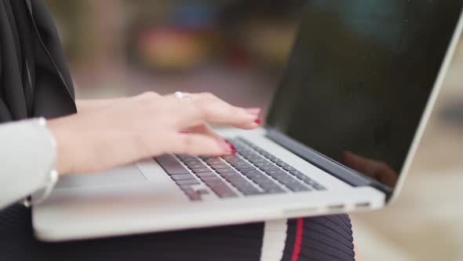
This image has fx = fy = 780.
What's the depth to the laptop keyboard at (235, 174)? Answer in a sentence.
The scene depth at the laptop keyboard at (235, 174) is 67.1 centimeters.
